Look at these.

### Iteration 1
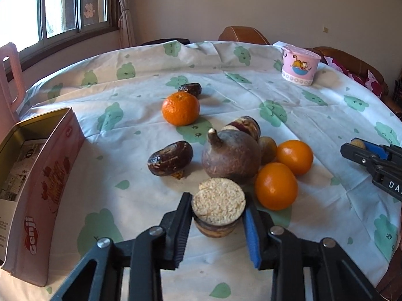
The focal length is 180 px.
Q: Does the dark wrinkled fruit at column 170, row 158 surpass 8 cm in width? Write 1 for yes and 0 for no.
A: 0

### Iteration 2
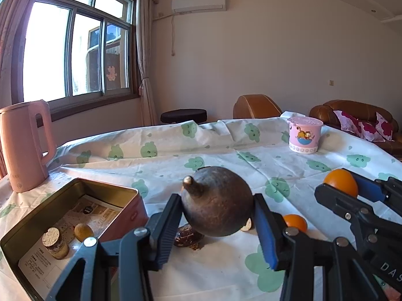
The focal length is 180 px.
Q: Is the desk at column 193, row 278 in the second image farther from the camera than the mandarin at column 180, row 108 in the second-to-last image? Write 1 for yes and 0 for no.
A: 0
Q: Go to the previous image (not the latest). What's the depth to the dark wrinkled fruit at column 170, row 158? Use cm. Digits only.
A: 13.7
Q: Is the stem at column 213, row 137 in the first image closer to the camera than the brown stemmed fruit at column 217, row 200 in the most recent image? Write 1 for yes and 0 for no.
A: 0
